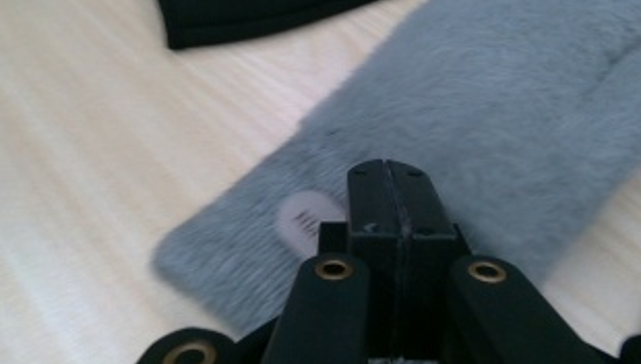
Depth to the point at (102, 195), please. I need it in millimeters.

About 166 millimeters.

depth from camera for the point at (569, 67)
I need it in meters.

About 0.157 meters.

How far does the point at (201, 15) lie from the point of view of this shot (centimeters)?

About 18.2 centimeters.

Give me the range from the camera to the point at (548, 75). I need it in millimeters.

About 156 millimeters.

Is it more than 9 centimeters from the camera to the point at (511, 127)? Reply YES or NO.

YES.

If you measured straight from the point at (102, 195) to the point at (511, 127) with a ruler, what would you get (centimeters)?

About 14.7 centimeters.

